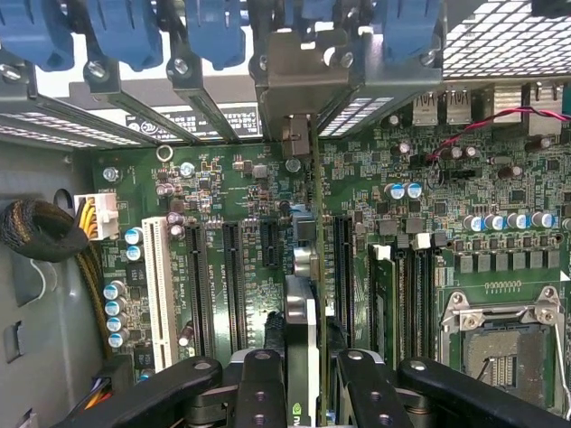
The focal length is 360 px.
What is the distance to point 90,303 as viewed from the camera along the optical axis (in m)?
0.196

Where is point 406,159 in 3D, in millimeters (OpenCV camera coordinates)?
(68, -31, 200)

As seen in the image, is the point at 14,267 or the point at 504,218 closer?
the point at 14,267

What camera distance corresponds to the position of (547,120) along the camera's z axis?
17.2cm

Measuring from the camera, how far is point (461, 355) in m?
0.209

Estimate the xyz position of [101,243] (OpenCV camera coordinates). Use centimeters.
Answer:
(-10.2, 1.6, 19.6)

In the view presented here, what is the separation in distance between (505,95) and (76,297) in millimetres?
240

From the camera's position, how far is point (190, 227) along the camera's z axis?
0.194m

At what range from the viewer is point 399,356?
206mm

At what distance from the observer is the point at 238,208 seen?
0.199m

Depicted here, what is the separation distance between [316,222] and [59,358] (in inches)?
5.50

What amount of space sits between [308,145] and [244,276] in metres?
0.098

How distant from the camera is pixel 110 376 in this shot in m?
0.181

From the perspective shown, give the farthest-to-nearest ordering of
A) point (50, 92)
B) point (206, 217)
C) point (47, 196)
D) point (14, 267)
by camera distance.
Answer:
point (206, 217)
point (47, 196)
point (14, 267)
point (50, 92)

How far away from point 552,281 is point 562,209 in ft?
0.140

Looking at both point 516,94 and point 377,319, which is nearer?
point 516,94

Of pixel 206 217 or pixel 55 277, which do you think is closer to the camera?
pixel 55 277

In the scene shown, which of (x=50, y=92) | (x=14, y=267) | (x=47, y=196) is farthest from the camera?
(x=47, y=196)

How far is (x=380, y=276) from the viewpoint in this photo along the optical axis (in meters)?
0.191

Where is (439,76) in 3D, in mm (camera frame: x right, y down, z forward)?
(39, -35, 91)

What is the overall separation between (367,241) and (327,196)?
3.4cm

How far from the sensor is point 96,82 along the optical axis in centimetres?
8.7

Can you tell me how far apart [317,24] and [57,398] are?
0.193 m
